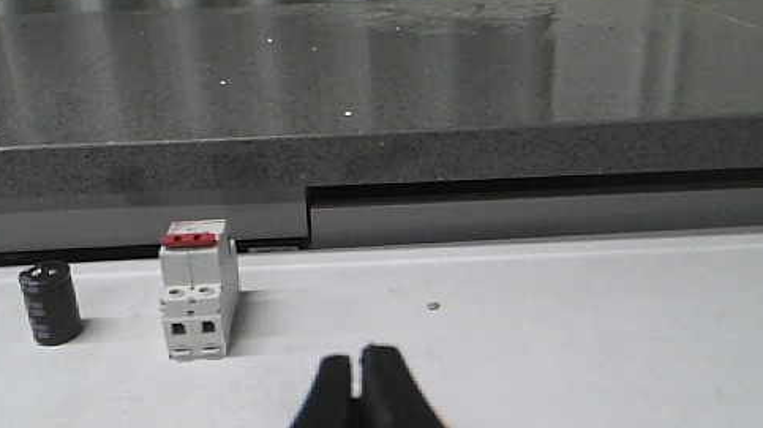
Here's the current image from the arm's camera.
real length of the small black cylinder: 0.052 metres
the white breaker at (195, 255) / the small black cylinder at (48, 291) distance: 0.098 metres
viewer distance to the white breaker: 0.455 metres
